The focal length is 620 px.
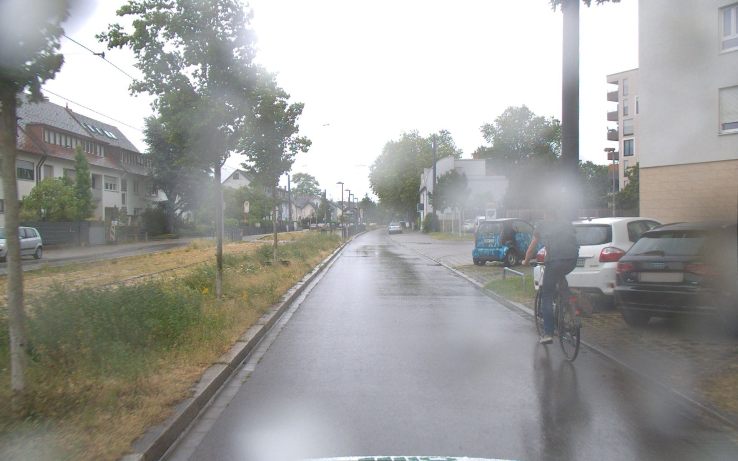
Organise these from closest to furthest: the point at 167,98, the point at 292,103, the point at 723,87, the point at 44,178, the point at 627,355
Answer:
1. the point at 627,355
2. the point at 167,98
3. the point at 292,103
4. the point at 723,87
5. the point at 44,178

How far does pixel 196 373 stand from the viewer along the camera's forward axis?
5.78m

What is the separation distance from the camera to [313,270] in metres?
17.1

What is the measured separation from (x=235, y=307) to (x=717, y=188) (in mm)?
18535

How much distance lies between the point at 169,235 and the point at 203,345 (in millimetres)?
60414

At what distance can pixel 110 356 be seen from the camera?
197 inches

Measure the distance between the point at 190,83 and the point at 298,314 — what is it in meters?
4.34

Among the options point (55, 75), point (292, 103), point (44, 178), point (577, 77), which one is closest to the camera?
point (55, 75)

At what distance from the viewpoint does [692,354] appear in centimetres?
708

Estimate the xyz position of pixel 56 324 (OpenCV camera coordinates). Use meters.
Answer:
(-3.15, 0.91, 6.13)

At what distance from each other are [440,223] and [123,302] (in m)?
70.1

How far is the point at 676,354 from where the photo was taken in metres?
7.14

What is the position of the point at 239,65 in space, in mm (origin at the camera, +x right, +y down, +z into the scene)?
(-2254, -2545, 10302)

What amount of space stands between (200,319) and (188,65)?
407 cm

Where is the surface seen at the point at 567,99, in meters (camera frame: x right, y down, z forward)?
(4.64, -2.93, 14.94)

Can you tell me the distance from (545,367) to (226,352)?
3.45 meters

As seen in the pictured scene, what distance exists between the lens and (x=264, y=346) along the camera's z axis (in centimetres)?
781

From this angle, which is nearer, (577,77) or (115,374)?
(115,374)

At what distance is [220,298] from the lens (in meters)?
10.5

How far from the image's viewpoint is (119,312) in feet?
21.4

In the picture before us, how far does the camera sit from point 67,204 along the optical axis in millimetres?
39850

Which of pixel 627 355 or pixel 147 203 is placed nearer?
pixel 627 355
